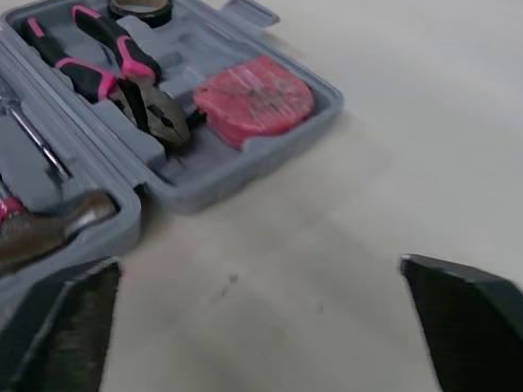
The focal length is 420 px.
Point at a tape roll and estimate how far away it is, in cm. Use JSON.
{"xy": [155, 3], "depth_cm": 28.2}
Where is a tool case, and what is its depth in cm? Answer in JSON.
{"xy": [110, 158], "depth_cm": 19.5}
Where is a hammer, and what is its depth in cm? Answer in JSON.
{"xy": [30, 236], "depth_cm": 16.6}
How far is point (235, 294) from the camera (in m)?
0.18
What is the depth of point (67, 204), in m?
0.18
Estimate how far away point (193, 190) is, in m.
0.18
